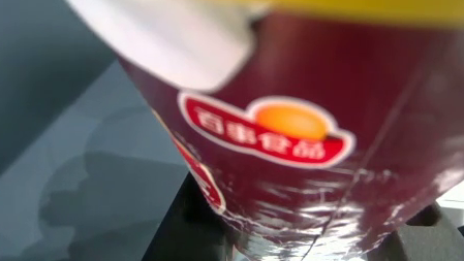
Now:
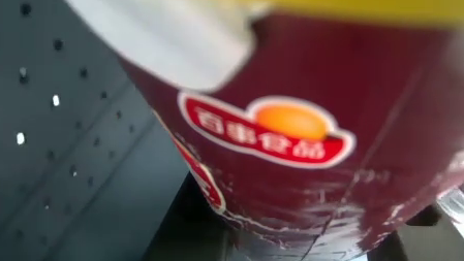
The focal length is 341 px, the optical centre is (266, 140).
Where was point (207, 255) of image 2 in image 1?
on the gripper
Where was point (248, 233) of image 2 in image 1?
on the gripper
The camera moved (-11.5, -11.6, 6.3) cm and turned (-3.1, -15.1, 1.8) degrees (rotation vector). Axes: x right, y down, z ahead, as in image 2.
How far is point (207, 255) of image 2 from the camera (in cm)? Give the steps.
Same point in image 1: it moves with the camera, so can't triangulate
Estimated depth ≈ 7.7 cm
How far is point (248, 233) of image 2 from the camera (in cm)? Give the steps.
Same point in image 1: it moves with the camera, so can't triangulate
Estimated depth ≈ 7.8 cm
